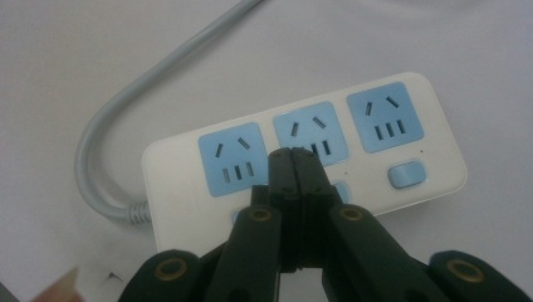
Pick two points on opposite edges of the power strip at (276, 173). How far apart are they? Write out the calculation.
True size ≈ 16.3 cm
Endpoints: (151, 208), (449, 127)
Size in pixels = √((449 - 151)² + (208 - 127)²) = 309 px
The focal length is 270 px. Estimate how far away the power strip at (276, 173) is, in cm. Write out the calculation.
Distance from the camera = focal length · true size / size in pixels = 270 · 16.3 / 309 = 14.2 cm
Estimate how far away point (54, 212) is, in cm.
17.2
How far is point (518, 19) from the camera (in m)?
0.188
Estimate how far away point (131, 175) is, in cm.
17.5
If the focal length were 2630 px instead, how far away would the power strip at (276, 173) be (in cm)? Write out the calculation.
Distance from the camera = focal length · true size / size in pixels = 2630 · 16.3 / 309 = 138.7 cm
